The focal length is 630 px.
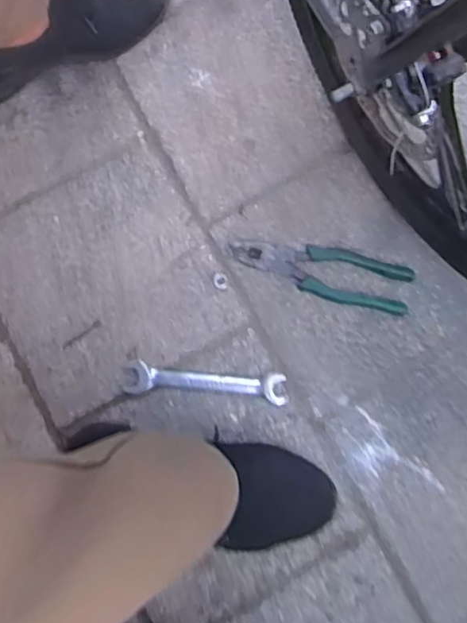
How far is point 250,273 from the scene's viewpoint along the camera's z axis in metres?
0.70

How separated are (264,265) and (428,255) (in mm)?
185

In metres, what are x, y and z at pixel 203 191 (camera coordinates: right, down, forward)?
(-0.034, -0.139, 0.717)

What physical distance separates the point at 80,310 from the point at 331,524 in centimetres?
35.8

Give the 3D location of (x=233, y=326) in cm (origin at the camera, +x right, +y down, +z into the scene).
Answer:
(0.1, 1.5, 70.6)

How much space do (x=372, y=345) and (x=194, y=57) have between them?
0.39 meters

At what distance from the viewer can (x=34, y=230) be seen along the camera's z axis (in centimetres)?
73.7

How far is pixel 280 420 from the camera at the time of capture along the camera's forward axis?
0.69 metres

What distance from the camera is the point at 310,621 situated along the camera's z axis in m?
0.67

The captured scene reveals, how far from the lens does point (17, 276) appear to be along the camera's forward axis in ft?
2.41

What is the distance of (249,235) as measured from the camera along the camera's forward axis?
2.330 feet

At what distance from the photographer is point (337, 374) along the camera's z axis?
691 mm

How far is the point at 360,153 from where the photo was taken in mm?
687

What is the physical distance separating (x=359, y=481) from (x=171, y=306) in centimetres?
27.7

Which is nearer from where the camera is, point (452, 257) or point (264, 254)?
point (452, 257)

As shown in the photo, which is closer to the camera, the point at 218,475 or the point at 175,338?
the point at 218,475

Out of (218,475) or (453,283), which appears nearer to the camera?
(218,475)

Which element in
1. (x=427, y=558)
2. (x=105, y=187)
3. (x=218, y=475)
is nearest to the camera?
(x=218, y=475)

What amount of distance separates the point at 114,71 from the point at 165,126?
9.3 centimetres

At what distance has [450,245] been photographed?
59.9cm

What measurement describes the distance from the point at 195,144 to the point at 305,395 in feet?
1.02

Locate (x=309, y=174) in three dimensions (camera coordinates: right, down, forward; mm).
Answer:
(87, -157, 706)

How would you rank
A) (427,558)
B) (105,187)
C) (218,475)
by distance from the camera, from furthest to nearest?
(105,187) → (427,558) → (218,475)
